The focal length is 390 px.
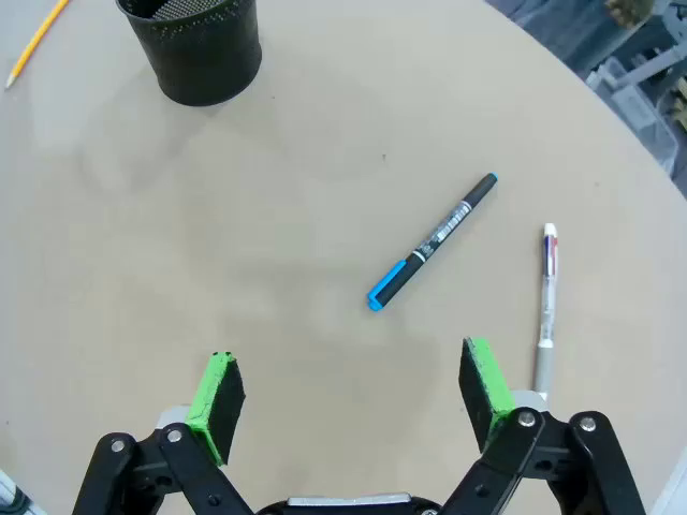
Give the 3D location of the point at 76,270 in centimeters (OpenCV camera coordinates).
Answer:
(-18.5, 0.4, 22.6)

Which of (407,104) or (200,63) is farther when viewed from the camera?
(407,104)

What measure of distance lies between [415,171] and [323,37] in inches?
5.09

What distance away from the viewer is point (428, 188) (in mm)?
267

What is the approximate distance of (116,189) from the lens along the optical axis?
0.23m

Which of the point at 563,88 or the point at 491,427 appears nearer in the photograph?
the point at 491,427

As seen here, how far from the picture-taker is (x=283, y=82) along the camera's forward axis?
259 millimetres

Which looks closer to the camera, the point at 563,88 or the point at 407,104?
the point at 407,104

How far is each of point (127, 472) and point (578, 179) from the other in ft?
1.17

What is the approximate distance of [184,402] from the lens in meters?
0.23

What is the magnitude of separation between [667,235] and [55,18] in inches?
25.08

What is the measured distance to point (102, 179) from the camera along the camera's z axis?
23.4 cm

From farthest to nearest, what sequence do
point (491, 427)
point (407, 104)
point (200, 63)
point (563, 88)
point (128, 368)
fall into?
1. point (563, 88)
2. point (407, 104)
3. point (128, 368)
4. point (200, 63)
5. point (491, 427)

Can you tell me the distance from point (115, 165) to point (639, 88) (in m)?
1.93

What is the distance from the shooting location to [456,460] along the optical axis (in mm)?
254

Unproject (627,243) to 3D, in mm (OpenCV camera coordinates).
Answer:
(261, -21, 292)

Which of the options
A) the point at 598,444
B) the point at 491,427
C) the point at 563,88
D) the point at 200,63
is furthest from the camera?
the point at 563,88

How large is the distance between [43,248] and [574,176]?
426 millimetres

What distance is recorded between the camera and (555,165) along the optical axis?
0.941 feet

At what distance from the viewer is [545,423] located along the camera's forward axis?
91 mm

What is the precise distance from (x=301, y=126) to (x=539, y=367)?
25.1 centimetres

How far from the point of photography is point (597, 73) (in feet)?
4.19

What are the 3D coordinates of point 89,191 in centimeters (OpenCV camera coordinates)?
(-18.0, -5.2, 23.2)
